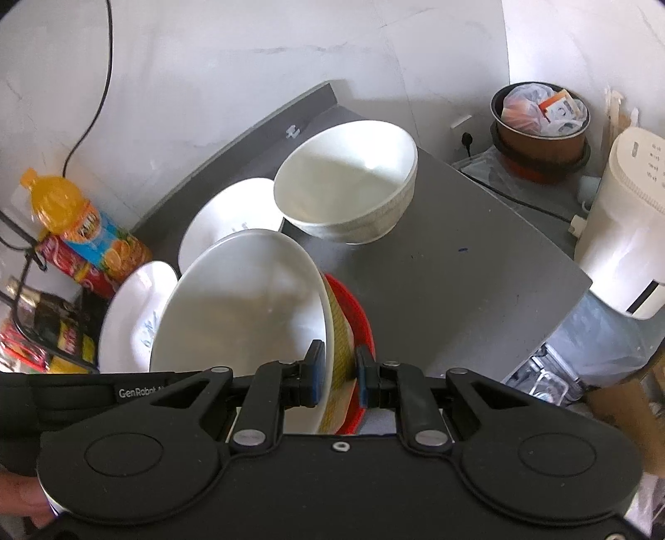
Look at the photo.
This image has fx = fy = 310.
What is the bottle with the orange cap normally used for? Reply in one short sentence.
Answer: It is used to hold a drink.
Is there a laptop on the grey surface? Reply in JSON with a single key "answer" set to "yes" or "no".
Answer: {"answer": "no"}
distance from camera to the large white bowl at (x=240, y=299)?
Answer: approx. 20.4cm
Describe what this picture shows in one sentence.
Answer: A black gripper is at a white bowl on a grey surface, with another bowl, white plates and drink bottles nearby and a white appliance to the right.
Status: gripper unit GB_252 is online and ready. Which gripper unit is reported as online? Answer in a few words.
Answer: GB_252
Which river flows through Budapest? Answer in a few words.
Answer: The Danube
